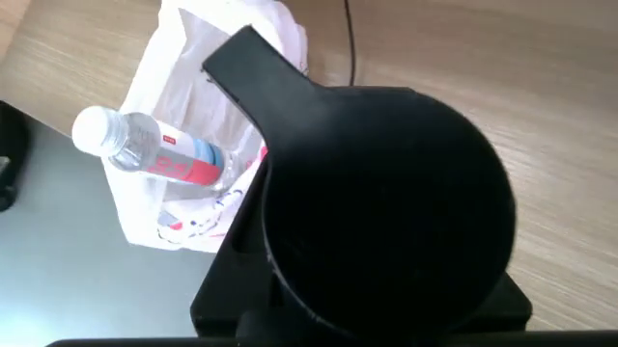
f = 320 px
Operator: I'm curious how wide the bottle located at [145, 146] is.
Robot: 5.1 centimetres or so.
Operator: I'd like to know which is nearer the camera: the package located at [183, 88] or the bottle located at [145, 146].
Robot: The bottle is nearer.
